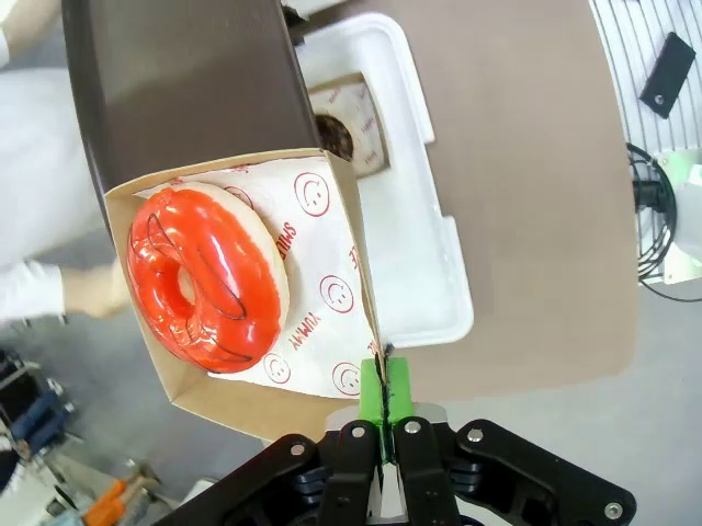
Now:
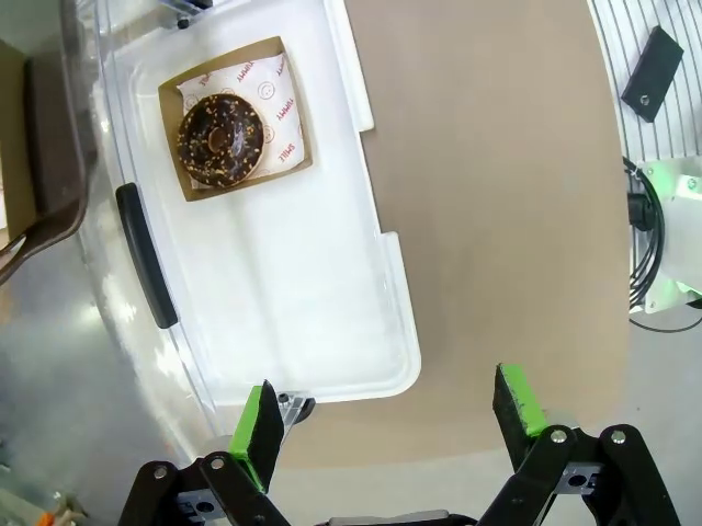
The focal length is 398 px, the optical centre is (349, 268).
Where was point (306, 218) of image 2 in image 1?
[386, 207]
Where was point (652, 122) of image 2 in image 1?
[667, 118]
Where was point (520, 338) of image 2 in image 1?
[550, 298]
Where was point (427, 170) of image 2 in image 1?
[475, 170]
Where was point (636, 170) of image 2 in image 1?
[651, 160]
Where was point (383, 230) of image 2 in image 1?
[443, 215]
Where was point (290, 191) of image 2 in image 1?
[373, 186]
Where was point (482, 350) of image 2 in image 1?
[520, 307]
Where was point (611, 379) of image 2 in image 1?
[627, 336]
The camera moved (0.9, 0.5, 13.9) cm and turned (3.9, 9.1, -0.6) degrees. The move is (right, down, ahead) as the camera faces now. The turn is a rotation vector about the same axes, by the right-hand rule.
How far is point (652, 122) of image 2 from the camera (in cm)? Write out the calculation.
Same point in image 1: (667, 118)
Lens distortion: too large to triangulate
Depth by eye ≈ 42.1 cm
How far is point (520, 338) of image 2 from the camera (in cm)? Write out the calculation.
Same point in image 1: (550, 298)
Lens distortion: too large to triangulate
Depth by eye ≈ 41.3 cm
